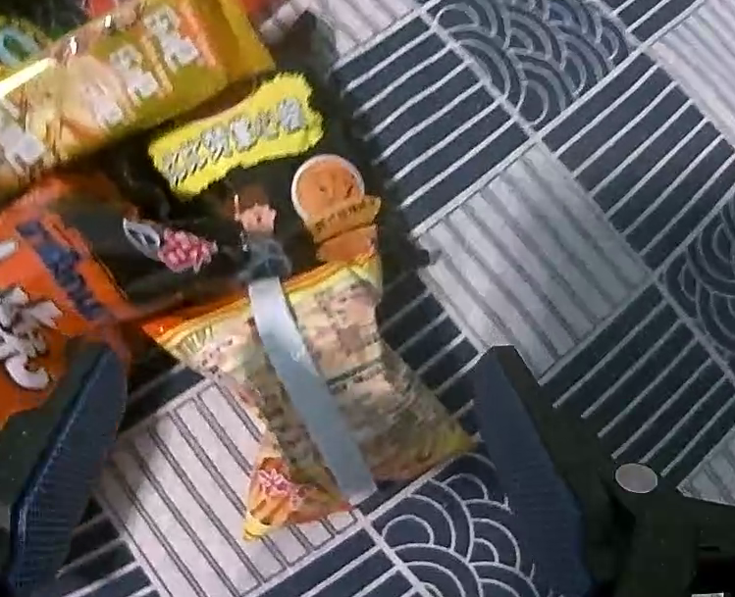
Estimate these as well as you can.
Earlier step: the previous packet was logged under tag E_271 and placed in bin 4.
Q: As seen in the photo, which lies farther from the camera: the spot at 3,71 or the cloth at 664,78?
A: The cloth at 664,78
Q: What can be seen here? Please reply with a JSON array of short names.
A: ["small snack packet", "black packet with a yellow label", "orange packet", "gold packet", "patterned cloth", "gripper fingers"]
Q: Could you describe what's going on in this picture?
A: Several colourful snack packets are piled on a dark and white patterned cloth, seen from above. Two dark gripper fingers reach in from the lower edge, on either side of a small packet whose back seam faces up.
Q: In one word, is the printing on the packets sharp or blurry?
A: Blurry
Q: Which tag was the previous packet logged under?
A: The previous packet was logged under tag E_271.
